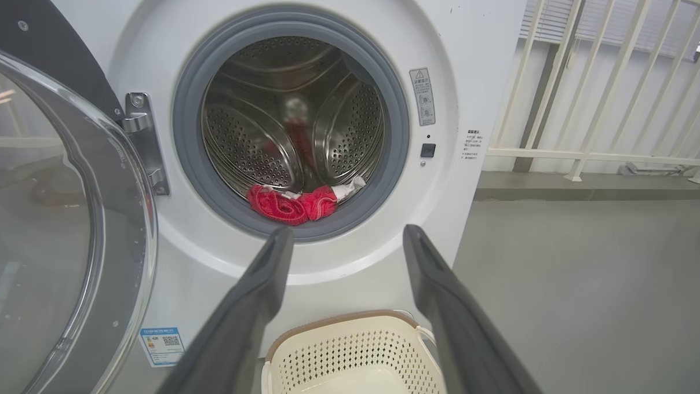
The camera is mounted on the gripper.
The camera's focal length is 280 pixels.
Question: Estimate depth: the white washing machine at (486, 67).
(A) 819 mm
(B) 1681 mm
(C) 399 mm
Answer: (C) 399 mm

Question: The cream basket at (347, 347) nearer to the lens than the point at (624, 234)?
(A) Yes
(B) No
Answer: (A) Yes

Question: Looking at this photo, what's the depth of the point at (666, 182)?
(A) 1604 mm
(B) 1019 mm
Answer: (A) 1604 mm

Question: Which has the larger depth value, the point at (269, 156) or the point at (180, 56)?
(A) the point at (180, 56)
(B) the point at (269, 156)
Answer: (B) the point at (269, 156)

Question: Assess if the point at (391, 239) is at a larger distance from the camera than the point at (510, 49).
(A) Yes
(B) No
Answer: (A) Yes

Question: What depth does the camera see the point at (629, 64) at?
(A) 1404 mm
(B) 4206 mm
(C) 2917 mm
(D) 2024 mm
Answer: (A) 1404 mm

